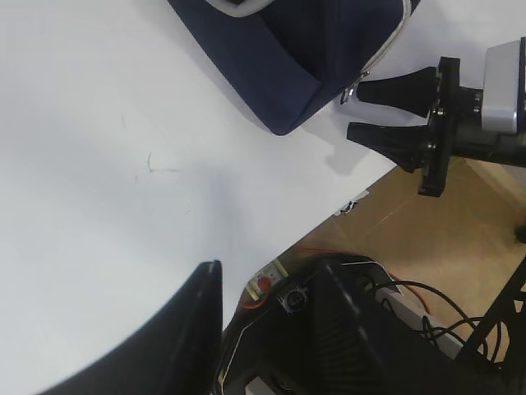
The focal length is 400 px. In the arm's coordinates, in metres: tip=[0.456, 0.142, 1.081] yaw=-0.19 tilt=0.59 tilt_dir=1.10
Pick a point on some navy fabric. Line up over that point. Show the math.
Navy fabric: pixel (289, 57)
Going straight down, the gripper lands at: (211, 272)
Error right in the image ≈ 0.049 m
Error up in the image ≈ 0.173 m
Image right, in the arm's axes = (cos(yaw), sin(yaw)) = (cos(-0.19), sin(-0.19)) = (0.982, -0.189)
Image up, in the arm's axes = (-sin(yaw), cos(yaw)) = (0.189, 0.982)
Move = error right × image right + error up × image up = 0.049 × (0.982, -0.189) + 0.173 × (0.189, 0.982) = (0.081, 0.161) m
Target = tip + move = (0.456, 0.142) + (0.081, 0.161) = (0.537, 0.303) m
Length of the move = √(0.081² + 0.161²) = 0.180 m
Lined up to begin with (within 0.02 m)? 0.180 ≥ 0.02, so no
